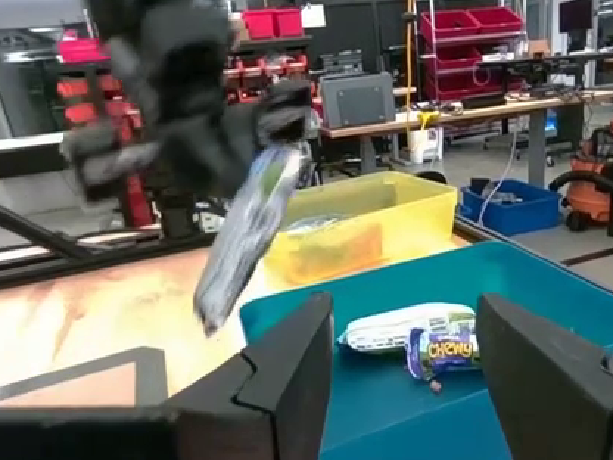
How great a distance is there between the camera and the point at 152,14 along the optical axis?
0.323m

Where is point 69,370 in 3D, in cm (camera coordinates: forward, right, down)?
(46.6, -21.6, 13.0)

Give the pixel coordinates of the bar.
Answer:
(240,242)

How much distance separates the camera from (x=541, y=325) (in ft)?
0.267

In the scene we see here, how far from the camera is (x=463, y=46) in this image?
125.57 inches

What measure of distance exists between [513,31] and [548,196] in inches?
50.40

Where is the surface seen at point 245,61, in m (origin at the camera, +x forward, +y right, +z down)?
(2.308, -0.284, -0.801)

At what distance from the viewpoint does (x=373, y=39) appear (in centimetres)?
365.6

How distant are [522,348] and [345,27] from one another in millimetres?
3878

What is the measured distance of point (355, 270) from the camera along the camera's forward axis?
616mm

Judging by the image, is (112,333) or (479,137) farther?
(479,137)

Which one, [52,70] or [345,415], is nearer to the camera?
[345,415]

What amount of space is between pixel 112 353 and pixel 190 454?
49.4cm

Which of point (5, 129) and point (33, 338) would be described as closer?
point (33, 338)

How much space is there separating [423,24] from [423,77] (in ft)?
1.202

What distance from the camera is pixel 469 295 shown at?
44.9cm

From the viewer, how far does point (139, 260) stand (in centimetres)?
72.6

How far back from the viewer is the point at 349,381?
386 mm
